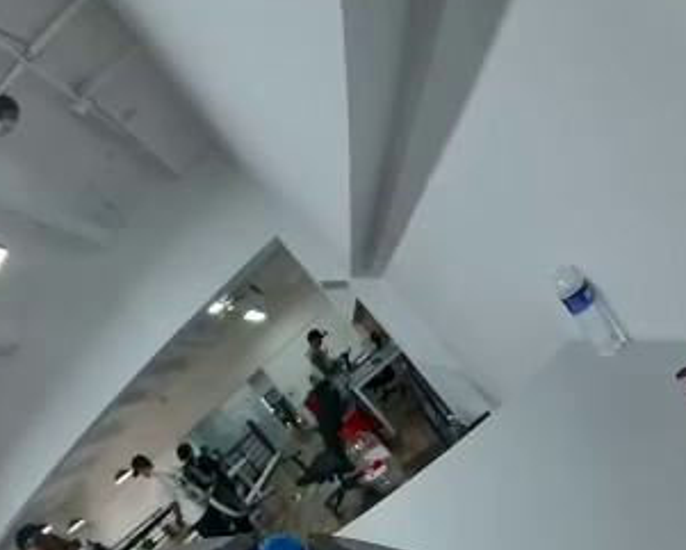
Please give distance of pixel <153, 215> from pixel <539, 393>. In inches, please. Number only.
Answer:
109.8
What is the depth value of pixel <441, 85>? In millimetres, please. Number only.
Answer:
629
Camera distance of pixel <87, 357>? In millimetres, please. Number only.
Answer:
2296
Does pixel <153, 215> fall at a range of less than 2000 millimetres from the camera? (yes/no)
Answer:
no
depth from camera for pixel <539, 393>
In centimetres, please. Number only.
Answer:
72.0
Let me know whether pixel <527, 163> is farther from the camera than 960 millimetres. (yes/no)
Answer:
no
